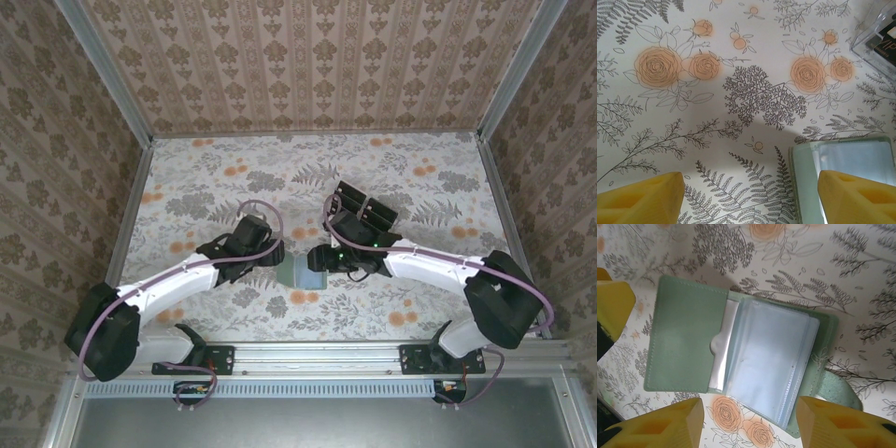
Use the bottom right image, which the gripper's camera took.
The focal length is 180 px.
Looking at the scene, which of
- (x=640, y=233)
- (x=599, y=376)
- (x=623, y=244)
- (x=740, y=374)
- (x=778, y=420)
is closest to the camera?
(x=778, y=420)

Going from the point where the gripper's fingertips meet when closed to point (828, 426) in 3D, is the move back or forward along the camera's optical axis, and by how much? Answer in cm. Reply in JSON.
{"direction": "back", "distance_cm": 3.1}

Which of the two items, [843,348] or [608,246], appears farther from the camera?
[608,246]

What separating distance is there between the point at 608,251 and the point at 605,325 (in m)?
0.28

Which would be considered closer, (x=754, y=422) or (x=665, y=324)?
(x=665, y=324)

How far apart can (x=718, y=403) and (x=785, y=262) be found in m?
0.16

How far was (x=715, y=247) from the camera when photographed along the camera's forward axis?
7.37 inches

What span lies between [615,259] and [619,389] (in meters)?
0.22

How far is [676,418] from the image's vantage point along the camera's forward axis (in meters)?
0.07

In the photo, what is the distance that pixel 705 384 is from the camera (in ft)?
0.61

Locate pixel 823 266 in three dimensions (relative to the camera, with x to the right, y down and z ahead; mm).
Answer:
(57, -52, 137)

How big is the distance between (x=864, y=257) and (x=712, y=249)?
0.14 metres

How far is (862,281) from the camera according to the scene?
12.5 centimetres

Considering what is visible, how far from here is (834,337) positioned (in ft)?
0.45

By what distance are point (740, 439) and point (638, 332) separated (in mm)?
207

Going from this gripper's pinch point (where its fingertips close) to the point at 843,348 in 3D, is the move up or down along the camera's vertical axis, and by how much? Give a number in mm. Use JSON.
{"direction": "up", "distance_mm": 26}

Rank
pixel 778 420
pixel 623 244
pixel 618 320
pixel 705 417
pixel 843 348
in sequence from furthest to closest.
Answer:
pixel 623 244 > pixel 705 417 > pixel 778 420 > pixel 843 348 > pixel 618 320

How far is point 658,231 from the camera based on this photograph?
0.23m

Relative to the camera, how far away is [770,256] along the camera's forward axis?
0.517ft

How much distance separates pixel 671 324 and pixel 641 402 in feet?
0.62

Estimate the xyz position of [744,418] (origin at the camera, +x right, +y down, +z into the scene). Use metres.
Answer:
(-0.004, 0.083, 0.181)

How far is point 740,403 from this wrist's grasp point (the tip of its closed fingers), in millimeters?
95

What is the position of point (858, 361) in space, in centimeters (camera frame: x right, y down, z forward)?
(7.9, 1.9, 12.9)

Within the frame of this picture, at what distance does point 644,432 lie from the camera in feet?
0.22

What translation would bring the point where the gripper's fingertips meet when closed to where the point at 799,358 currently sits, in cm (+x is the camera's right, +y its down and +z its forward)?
(4.2, -1.7, 5.6)

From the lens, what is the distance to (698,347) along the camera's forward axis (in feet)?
0.56

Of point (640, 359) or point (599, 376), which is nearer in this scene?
point (640, 359)
